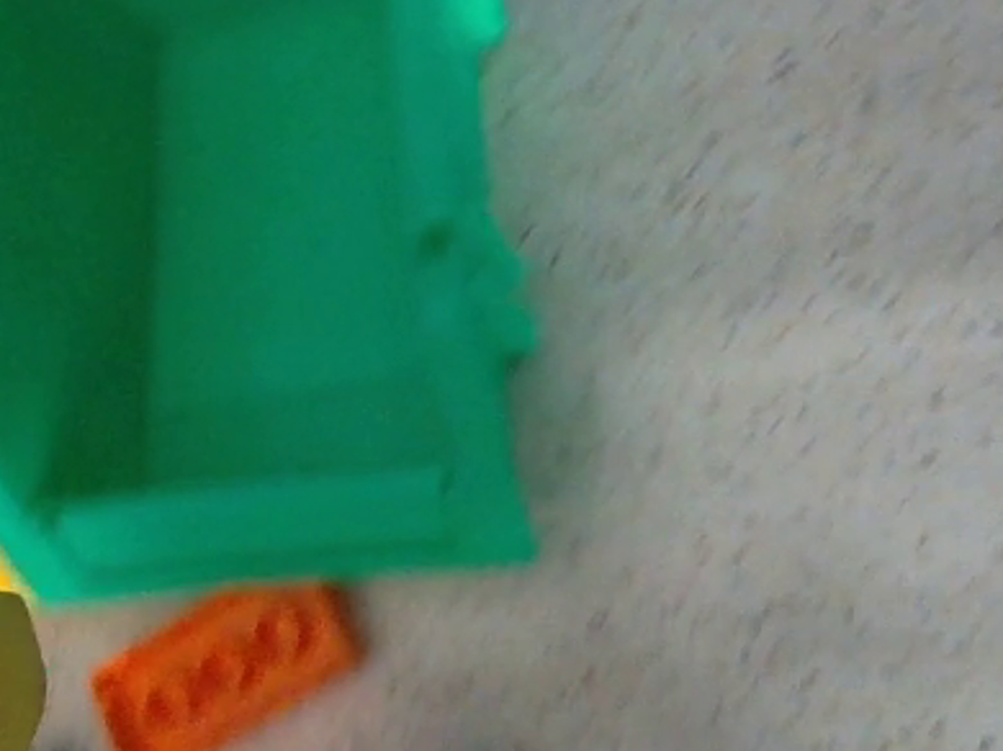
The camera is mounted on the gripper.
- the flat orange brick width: 32mm
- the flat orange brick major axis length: 66mm
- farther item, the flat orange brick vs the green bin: the green bin
